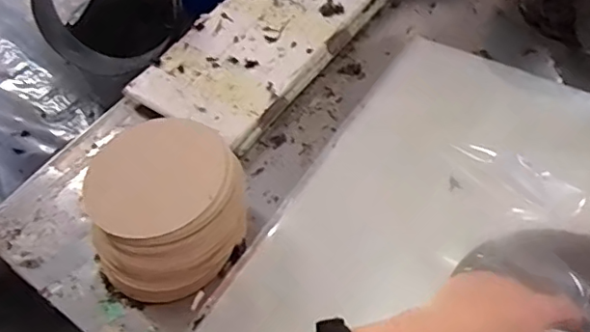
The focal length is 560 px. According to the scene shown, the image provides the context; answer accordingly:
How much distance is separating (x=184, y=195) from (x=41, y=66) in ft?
1.837

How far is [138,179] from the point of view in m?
0.537

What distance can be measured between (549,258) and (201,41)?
505 millimetres

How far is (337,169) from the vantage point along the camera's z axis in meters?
0.614

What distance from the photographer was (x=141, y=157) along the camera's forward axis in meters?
0.550

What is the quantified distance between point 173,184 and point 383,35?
382mm

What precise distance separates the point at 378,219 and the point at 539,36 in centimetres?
34.8

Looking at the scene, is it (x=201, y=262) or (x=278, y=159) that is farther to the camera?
(x=278, y=159)

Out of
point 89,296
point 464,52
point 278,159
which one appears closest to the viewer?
point 89,296

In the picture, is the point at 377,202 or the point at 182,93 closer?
the point at 377,202

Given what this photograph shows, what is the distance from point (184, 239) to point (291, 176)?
0.164 meters

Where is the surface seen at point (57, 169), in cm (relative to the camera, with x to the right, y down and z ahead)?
(-28.3, 0.4, 66.8)

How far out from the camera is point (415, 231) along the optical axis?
0.554 meters

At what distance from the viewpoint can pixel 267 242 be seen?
0.576 m

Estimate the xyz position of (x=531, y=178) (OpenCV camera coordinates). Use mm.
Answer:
(233, 12, 552)

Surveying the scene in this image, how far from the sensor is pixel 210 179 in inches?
20.91

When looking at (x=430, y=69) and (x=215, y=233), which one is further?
(x=430, y=69)

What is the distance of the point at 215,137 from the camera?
21.70 inches

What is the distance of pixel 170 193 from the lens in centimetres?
52.7

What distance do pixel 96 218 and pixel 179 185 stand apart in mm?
80

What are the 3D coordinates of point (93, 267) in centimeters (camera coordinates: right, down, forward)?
(-21.2, 10.7, 59.2)

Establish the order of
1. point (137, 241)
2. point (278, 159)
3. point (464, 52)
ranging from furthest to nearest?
point (464, 52)
point (278, 159)
point (137, 241)

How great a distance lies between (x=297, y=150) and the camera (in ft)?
2.144
